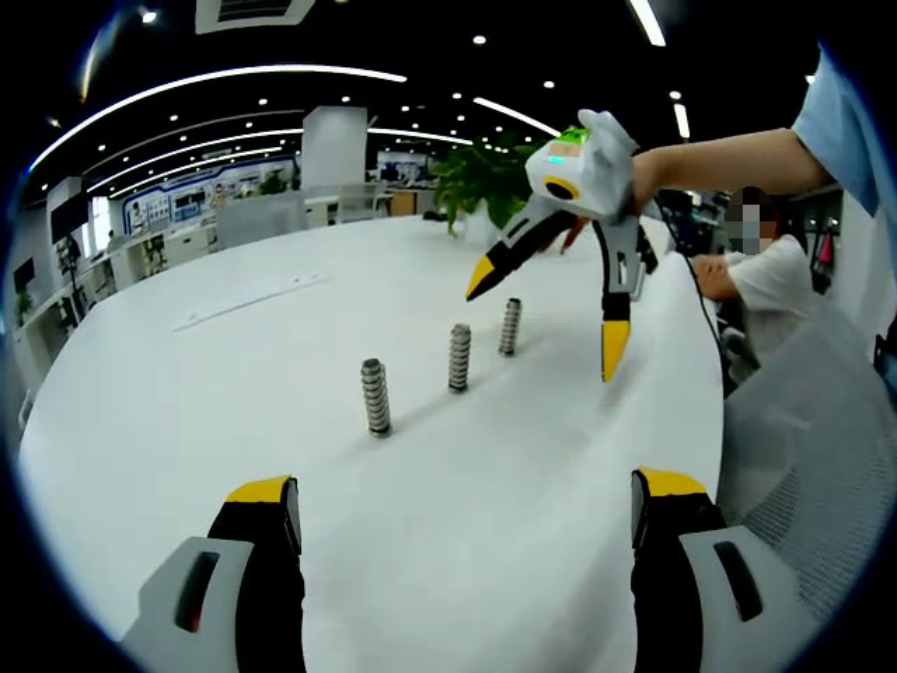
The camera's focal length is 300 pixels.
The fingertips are 5.3 cm off the table.
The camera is 16.2 cm above the table.
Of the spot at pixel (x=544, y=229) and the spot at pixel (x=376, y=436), the spot at pixel (x=376, y=436) is lower.
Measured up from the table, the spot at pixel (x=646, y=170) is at 20.8 cm.
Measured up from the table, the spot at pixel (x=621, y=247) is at 13.1 cm.
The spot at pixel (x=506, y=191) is 15.3 cm above the table.
